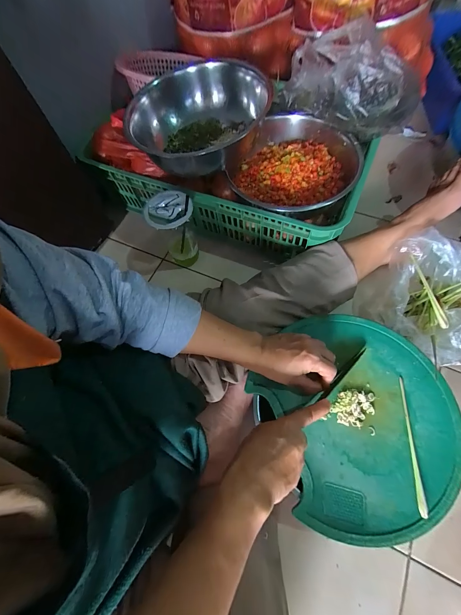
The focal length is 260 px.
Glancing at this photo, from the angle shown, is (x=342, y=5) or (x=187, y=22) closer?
(x=342, y=5)

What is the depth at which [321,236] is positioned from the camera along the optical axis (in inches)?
18.12

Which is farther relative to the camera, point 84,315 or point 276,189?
point 276,189

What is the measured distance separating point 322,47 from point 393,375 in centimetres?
52.6

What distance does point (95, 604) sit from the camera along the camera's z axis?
0.242 m

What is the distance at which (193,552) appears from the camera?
217 millimetres

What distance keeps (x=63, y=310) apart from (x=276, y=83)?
64.9 centimetres

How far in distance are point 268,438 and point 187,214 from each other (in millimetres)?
373

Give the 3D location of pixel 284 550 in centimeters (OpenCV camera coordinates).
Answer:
(7.9, 35.1, 37.5)

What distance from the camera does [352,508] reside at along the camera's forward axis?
331 mm

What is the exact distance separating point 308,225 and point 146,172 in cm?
33.8

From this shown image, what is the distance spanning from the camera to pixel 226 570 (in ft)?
0.704

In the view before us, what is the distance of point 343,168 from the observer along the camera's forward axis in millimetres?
511

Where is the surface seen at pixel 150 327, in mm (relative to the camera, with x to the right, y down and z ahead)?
(-96, 24, 310)

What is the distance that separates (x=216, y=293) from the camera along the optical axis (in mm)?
419

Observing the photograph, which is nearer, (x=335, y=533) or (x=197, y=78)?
(x=335, y=533)

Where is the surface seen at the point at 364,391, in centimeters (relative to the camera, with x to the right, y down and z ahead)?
(20.0, 12.6, 38.7)

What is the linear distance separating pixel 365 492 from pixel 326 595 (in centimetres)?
16.3

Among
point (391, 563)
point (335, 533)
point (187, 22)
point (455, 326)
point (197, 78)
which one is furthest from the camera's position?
point (187, 22)

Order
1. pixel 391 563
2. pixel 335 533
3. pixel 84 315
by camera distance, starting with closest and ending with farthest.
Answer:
1. pixel 84 315
2. pixel 335 533
3. pixel 391 563

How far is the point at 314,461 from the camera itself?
355 millimetres

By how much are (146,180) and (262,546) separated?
0.631m

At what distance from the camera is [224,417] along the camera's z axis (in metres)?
0.403
